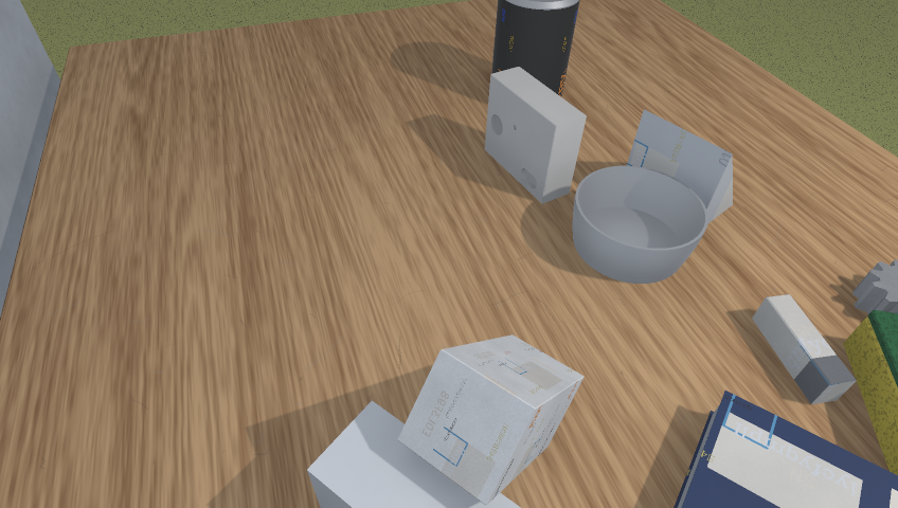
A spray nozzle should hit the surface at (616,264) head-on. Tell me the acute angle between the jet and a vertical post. 82 degrees
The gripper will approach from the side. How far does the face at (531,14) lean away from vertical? 0 degrees
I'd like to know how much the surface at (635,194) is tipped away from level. 81 degrees
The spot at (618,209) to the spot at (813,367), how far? 0.181 m
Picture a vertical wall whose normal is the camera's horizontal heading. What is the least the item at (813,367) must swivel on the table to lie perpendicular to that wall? 11 degrees
